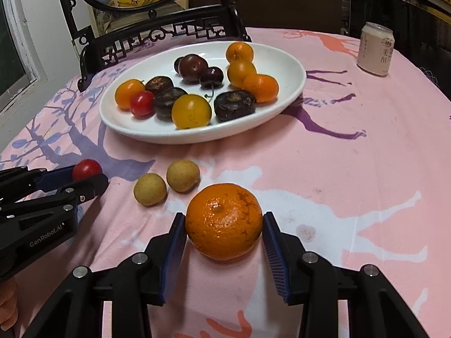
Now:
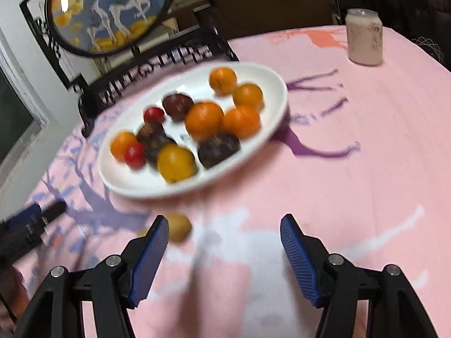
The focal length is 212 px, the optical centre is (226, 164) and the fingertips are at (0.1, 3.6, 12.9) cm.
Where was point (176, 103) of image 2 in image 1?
[192, 64]
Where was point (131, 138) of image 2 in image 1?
[140, 86]
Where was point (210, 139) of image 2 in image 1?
[229, 95]
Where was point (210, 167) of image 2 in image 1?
[225, 121]
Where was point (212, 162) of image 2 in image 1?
[231, 116]
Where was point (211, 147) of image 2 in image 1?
[230, 102]
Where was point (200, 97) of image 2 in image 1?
[215, 65]
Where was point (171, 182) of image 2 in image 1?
[183, 128]
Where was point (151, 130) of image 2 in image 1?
[161, 82]
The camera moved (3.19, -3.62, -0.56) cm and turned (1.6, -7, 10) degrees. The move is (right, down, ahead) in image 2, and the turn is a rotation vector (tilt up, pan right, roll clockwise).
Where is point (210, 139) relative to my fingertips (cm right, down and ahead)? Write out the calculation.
In image 1: (229, 95)
Lens distortion: small
Without the rotation = (229, 95) rotated by (-1.6, 7, -10) degrees = (243, 99)
Disparity in y = 99 − 139 = -40 px
Pixels from centre = 99 − 164 = -65 px
Depth = (focal length × move down − pixels from centre × move ahead) / disparity = (212 × (-3.62) − (-65) × (-0.56)) / (-40) = (-767.44 − 36.4) / (-40) = -803.84 / (-40) = 20.1 cm
Right of the camera = (x − centre x) × depth / focal length = (210 − 226) × 20.1 / 212 = -1.5 cm
Down from the camera = (y − centre y) × depth / focal length = (139 − 164) × 20.1 / 212 = -2.4 cm
Offset = (right, down, depth) − fingertips = (-1.5, -2.4, 20.1) − (0.1, 3.6, 12.9) = (-1.6, -6.0, 7.2) cm
Between the fingers? no
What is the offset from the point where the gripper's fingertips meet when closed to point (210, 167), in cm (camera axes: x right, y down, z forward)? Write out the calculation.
In image 1: (225, 121)
Lens distortion: small
Without the rotation = (225, 121) rotated by (-1.6, 7, -10) degrees = (244, 125)
Disparity in y = 125 − 167 = -42 px
Pixels from centre = 125 − 164 = -39 px
Depth = (focal length × move down − pixels from centre × move ahead) / disparity = (212 × (-3.62) − (-39) × (-0.56)) / (-42) = (-767.44 − 21.84) / (-42) = -789.28 / (-42) = 18.8 cm
Right of the camera = (x − centre x) × depth / focal length = (210 − 226) × 18.8 / 212 = -1.4 cm
Down from the camera = (y − centre y) × depth / focal length = (167 − 164) × 18.8 / 212 = 0.3 cm
Offset = (right, down, depth) − fingertips = (-1.4, 0.3, 18.8) − (0.1, 3.6, 12.9) = (-1.5, -3.3, 5.9) cm
Between the fingers? no
